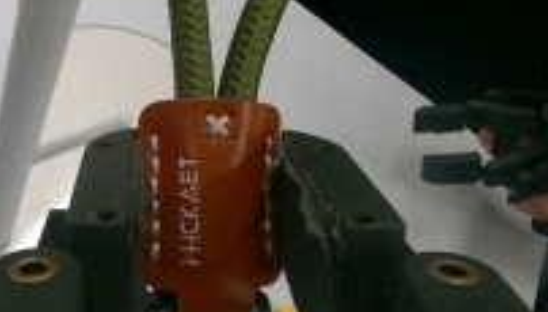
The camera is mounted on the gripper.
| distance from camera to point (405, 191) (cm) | 53 |
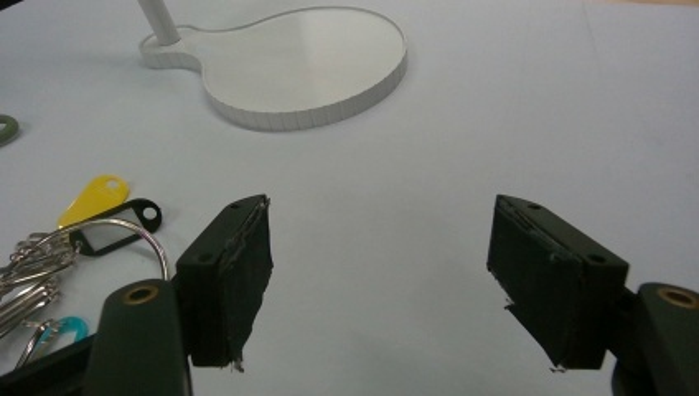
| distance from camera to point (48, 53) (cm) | 38 |
